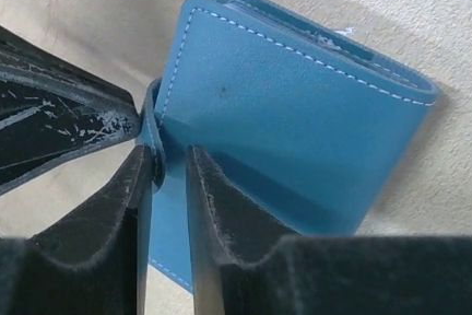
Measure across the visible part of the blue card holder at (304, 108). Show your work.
Real size ≈ 7.6 cm
Edge pixels: (144, 105), (366, 209)
Size in pixels = sqrt((366 - 144)^2 + (209 - 105)^2) = 245 px
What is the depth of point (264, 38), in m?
0.133
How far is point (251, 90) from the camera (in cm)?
13.8
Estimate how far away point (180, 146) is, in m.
0.156
